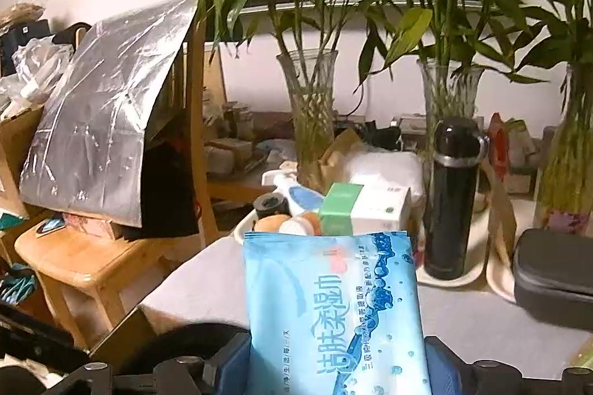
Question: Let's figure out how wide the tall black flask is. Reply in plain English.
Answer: The real-world width of the tall black flask is close to 0.063 metres.

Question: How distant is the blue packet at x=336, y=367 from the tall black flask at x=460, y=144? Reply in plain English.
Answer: The actual distance between the tall black flask at x=460, y=144 and the blue packet at x=336, y=367 is close to 0.433 metres.

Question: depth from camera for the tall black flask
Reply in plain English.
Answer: The z-distance from the camera to the tall black flask is 0.498 metres.

